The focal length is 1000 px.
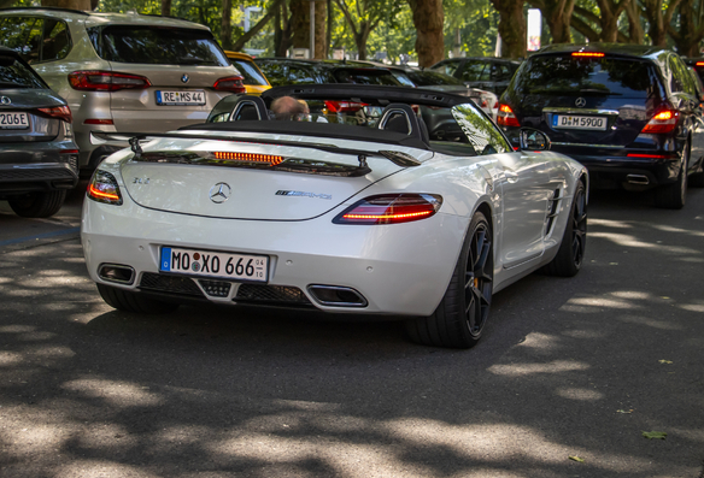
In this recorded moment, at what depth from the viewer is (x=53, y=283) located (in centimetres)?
630

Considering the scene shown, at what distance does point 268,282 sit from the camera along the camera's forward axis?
4.45m

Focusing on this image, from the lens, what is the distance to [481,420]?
4051 mm

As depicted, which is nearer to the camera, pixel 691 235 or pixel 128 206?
pixel 128 206

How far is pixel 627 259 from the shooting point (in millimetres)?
8128

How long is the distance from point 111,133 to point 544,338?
5401 mm

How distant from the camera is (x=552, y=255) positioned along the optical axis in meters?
6.79

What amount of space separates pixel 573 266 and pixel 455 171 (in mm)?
2519

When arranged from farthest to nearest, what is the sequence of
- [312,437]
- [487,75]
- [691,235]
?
[487,75], [691,235], [312,437]

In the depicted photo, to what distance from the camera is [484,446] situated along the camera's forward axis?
3764 mm

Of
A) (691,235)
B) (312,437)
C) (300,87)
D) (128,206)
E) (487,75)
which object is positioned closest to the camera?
(312,437)

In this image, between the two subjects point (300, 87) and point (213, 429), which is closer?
point (213, 429)

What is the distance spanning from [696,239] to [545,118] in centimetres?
227

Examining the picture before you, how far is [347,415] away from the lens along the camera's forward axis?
4.01m

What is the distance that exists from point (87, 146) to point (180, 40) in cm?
165

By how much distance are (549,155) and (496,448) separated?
3.46 meters

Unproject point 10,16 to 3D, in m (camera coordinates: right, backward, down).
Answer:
(-3.70, -10.83, -2.42)

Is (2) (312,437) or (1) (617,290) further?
(1) (617,290)

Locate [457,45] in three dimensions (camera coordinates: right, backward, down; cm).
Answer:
(703, -6688, -1294)

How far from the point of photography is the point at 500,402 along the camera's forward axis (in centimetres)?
430

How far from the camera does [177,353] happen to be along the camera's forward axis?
4794 millimetres

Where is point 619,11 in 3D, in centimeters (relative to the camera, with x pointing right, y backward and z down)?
(952, -3581, -812)

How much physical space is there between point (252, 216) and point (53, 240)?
3.95 m
